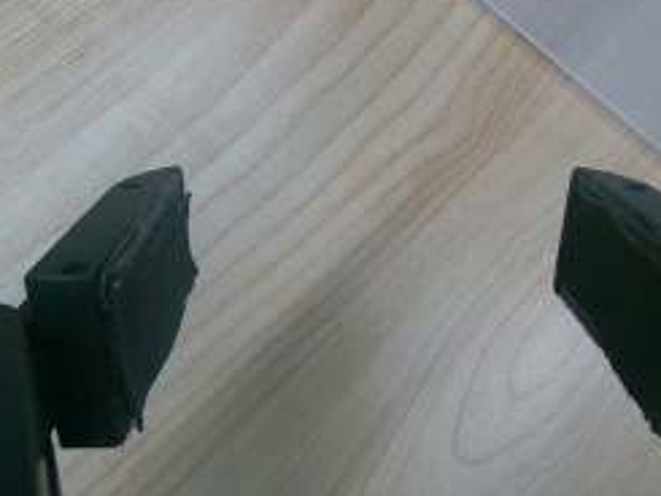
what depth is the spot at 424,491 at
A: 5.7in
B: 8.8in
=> A
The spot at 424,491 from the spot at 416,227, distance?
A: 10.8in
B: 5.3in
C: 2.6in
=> C
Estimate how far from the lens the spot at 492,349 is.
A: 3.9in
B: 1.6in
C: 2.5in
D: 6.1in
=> D
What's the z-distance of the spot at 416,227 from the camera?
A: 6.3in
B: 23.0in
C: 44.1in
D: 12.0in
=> A
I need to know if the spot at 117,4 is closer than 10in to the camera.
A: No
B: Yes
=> B
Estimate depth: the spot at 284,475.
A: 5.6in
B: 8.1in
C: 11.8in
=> A
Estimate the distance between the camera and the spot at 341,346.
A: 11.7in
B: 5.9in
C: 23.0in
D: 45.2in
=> B
